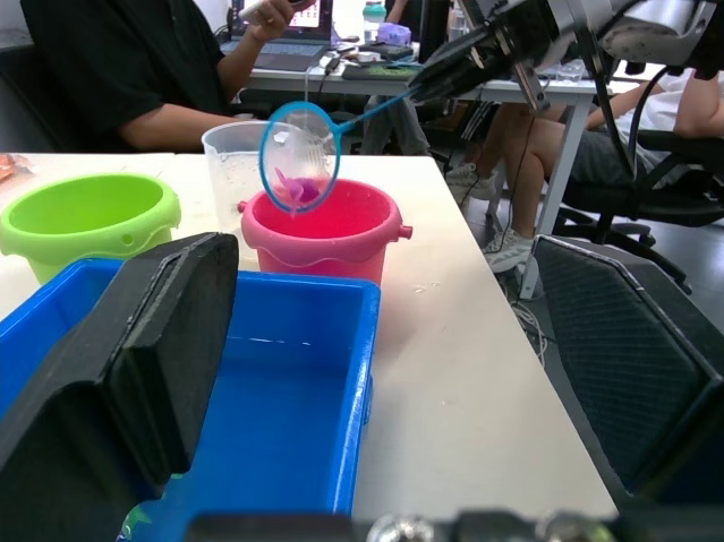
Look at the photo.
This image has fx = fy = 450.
<question>Is the spot at (x=289, y=136) located more distant from the camera compared to the spot at (x=226, y=274)? Yes or no?</question>
<answer>yes</answer>
<question>From this vantage point, how far off is the spot at (x=517, y=340)? Roughly is fine.</question>
<answer>Estimated at 34 cm.</answer>
<question>What distance is there between the spot at (x=517, y=340) and the spot at (x=226, y=274)? Roughly is fine.</question>
<answer>It comes to 30 cm.</answer>
<question>how far away is the spot at (x=18, y=360) from the camera in this shot
Roughly is fine.</question>
<answer>Roughly 23 cm.</answer>
